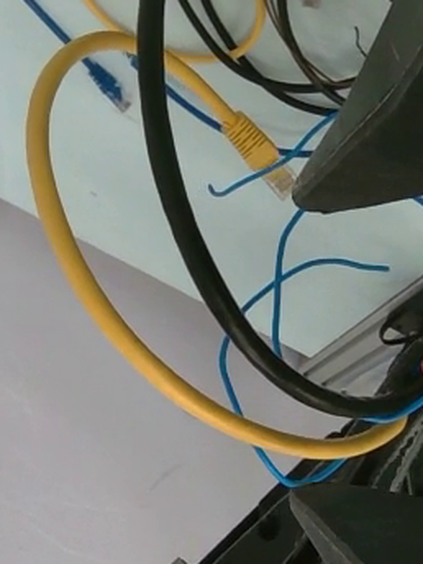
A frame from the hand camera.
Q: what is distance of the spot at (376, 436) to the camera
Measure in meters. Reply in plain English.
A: Relative to the camera, the spot at (376, 436) sits at a depth of 0.184 metres.
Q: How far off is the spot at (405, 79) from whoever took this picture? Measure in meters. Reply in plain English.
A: The spot at (405, 79) is at a depth of 0.083 metres.
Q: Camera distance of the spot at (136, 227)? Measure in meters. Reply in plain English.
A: The picture puts the spot at (136, 227) at a depth of 0.732 metres.
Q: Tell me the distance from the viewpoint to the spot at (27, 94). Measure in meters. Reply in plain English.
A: The range from the camera to the spot at (27, 94) is 0.618 metres.
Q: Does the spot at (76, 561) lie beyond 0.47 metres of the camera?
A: yep
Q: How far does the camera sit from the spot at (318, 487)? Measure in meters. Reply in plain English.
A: The spot at (318, 487) sits 0.137 metres from the camera.
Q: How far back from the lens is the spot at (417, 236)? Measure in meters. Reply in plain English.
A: Relative to the camera, the spot at (417, 236) sits at a depth of 0.574 metres.
